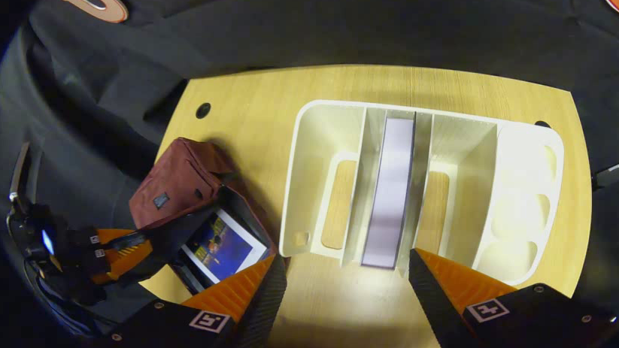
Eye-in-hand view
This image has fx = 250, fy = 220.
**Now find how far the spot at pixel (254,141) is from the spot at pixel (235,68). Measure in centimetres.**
22 centimetres

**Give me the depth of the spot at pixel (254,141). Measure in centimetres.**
54 centimetres

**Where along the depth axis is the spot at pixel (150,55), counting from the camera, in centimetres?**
48 centimetres

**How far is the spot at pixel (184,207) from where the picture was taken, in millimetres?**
449 millimetres

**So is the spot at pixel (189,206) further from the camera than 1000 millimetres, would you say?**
no

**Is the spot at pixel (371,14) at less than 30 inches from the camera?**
yes

